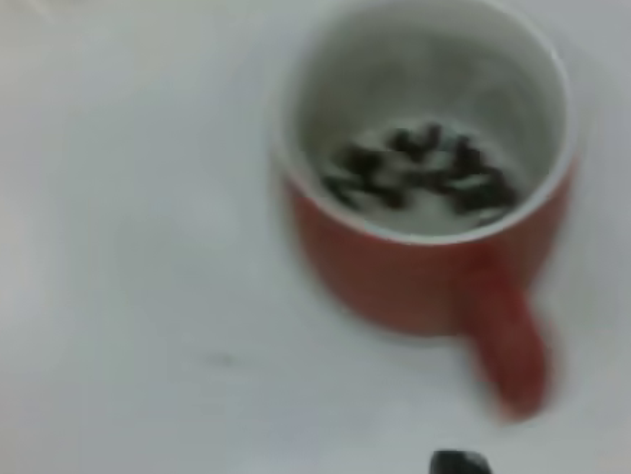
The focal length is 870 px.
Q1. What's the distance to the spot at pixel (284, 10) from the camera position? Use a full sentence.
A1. Relative to the camera, the spot at pixel (284, 10) sits at a depth of 340 millimeters.

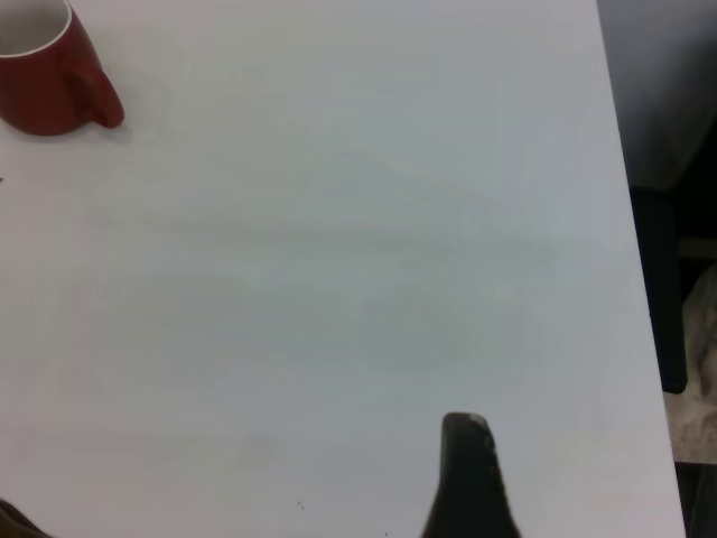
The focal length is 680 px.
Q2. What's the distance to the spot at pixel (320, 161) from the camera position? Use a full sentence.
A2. Relative to the camera, the spot at pixel (320, 161) sits at a depth of 562 millimeters.

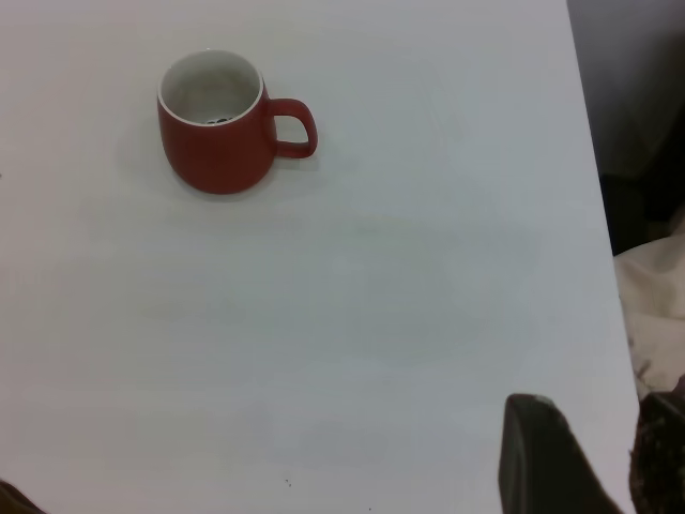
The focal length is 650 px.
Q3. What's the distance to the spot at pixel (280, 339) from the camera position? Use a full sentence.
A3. Relative to the camera, the spot at pixel (280, 339) sits at a depth of 482 millimeters.

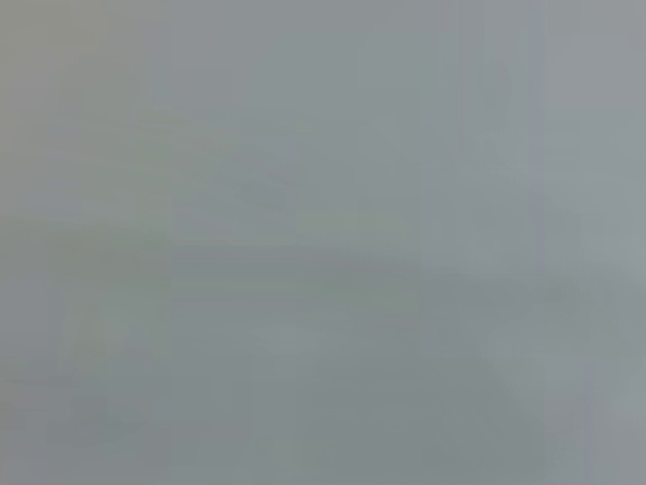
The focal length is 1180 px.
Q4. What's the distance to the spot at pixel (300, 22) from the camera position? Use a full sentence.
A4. Relative to the camera, the spot at pixel (300, 22) sits at a depth of 609 millimeters.

